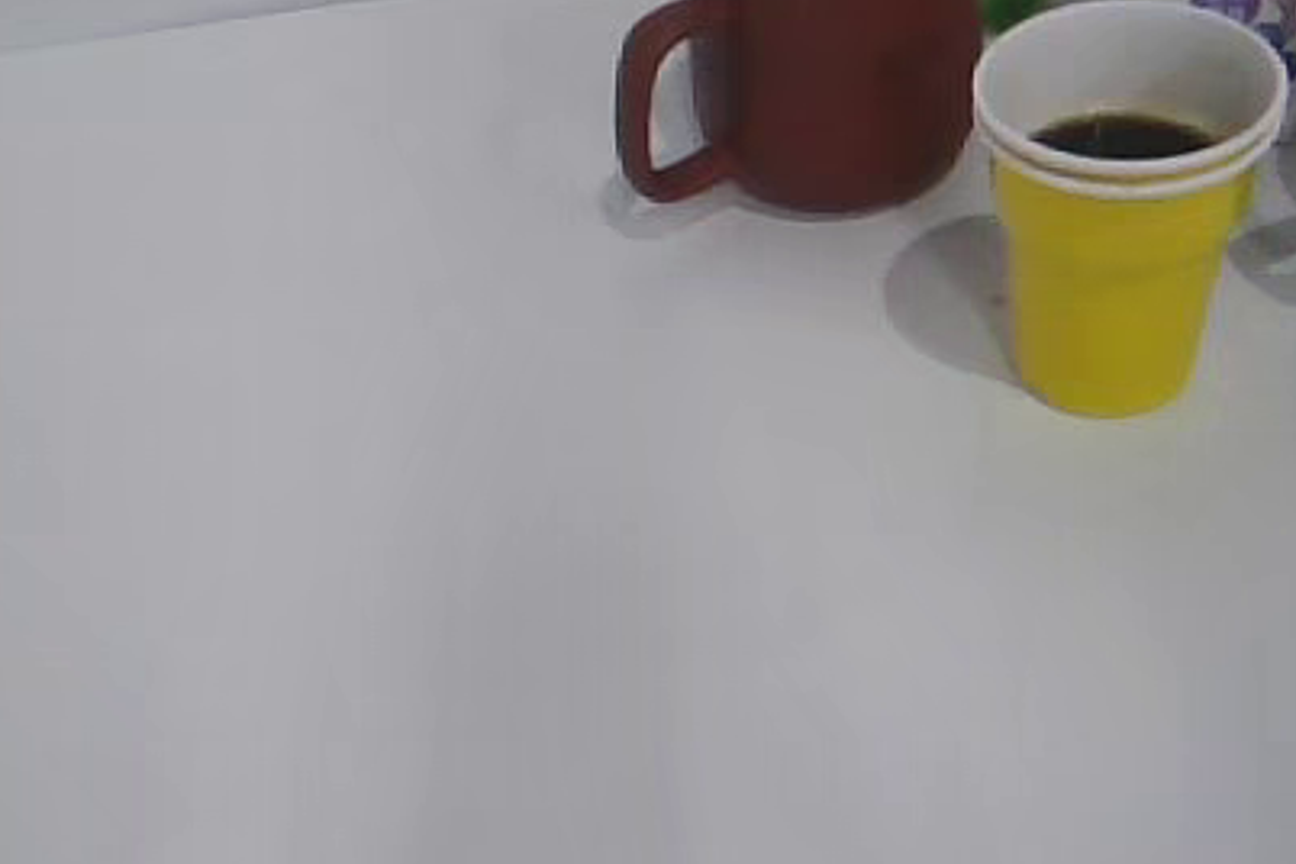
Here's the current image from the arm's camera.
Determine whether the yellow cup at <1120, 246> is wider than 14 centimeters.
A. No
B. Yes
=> A.
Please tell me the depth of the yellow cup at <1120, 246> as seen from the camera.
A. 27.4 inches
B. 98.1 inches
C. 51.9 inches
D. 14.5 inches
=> D.
